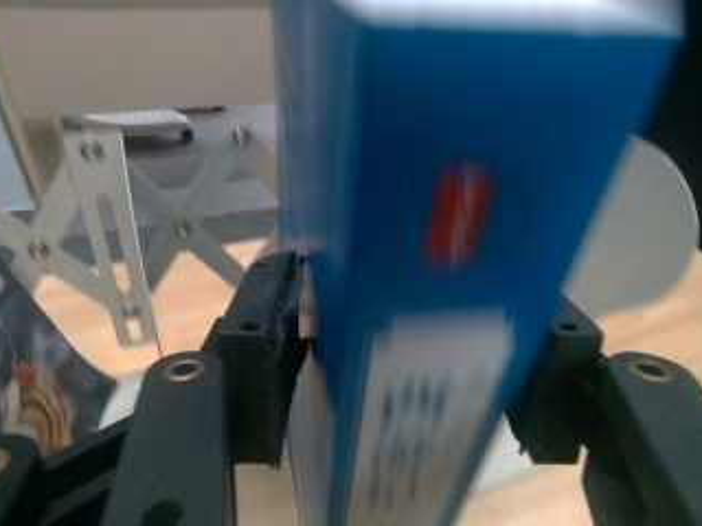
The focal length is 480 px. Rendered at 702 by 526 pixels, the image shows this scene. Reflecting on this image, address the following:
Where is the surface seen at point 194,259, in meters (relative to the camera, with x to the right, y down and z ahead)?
(-0.128, -0.003, 0.382)

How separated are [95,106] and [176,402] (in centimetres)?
143.2

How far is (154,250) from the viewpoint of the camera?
0.25 metres

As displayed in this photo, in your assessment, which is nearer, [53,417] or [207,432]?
[207,432]

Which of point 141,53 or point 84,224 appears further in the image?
point 141,53

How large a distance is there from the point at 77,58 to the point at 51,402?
4.027 ft

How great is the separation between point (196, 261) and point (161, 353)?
0.328ft

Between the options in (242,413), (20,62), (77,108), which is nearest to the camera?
(242,413)

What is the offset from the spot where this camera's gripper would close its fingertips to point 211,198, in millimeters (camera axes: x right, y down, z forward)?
(-80, -40, 133)

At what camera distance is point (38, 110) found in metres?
1.20

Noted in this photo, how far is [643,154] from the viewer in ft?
0.67

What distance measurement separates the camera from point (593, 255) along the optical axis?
237 millimetres

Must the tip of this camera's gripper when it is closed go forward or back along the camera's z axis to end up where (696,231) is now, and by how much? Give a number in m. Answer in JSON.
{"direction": "forward", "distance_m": 0.080}

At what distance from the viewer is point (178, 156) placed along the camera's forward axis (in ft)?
5.86

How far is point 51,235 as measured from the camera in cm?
22.4

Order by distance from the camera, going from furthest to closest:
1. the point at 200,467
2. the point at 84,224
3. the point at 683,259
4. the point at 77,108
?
1. the point at 77,108
2. the point at 84,224
3. the point at 683,259
4. the point at 200,467

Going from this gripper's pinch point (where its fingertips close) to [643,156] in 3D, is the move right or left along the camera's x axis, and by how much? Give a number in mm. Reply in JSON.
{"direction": "right", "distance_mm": 118}

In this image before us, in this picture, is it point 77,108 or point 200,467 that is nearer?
point 200,467

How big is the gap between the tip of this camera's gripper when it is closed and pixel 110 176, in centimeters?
16.1

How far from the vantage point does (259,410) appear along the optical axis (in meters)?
0.08

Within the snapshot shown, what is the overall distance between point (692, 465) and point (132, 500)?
6.1 centimetres

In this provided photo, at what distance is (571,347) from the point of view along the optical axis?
77mm

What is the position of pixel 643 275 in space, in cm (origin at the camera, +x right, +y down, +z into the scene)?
(13.1, 0.5, 21.5)

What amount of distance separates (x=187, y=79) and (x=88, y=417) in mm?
1238

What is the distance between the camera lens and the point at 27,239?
21.9 centimetres

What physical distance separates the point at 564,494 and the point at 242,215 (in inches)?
54.25

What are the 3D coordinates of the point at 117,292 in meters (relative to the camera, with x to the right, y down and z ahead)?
(-0.128, 0.016, 0.254)
